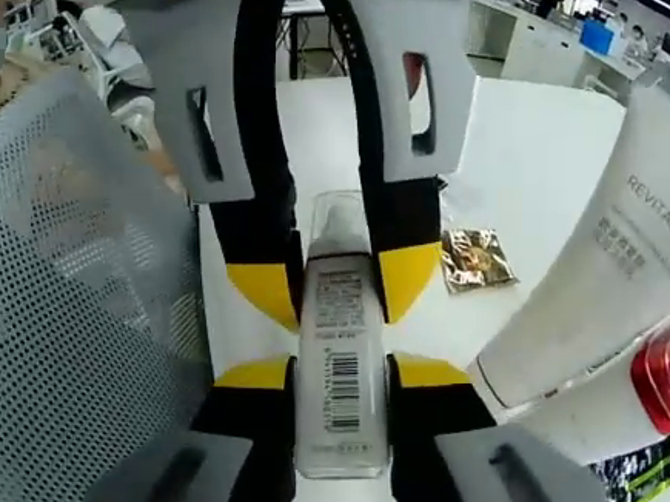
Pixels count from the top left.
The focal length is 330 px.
Let me know the depth of the gold sachet seen at (473, 257).
25.1 centimetres or so.

From where this photo was taken, how far away is the spot at pixel (335, 481)?
It's 14.8 centimetres away.

How far is the spot at pixel (556, 30) from where the picture was taken?
The depth is 181.5 centimetres.

From the camera, how far is the spot at pixel (476, 284)?
Looks like 23.5 centimetres.

Give the depth of the spot at pixel (239, 353) relative to the camera.
Maybe 19.5 centimetres.

